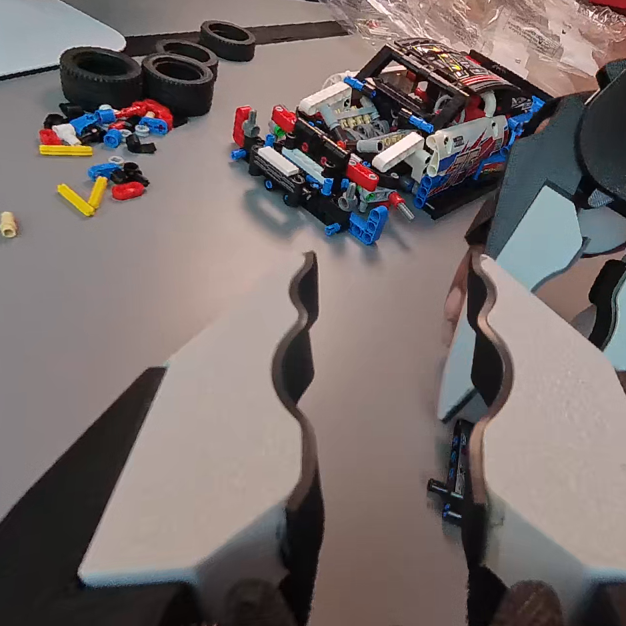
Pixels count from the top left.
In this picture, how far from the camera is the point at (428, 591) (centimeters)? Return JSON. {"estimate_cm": 17.8}
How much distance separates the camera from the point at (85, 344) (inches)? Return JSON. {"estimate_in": 8.8}
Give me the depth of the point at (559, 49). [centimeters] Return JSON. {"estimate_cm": 50.3}
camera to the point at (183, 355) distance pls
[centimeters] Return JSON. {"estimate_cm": 10.2}
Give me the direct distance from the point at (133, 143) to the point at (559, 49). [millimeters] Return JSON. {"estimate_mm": 427}
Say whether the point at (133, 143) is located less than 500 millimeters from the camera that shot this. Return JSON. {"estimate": true}
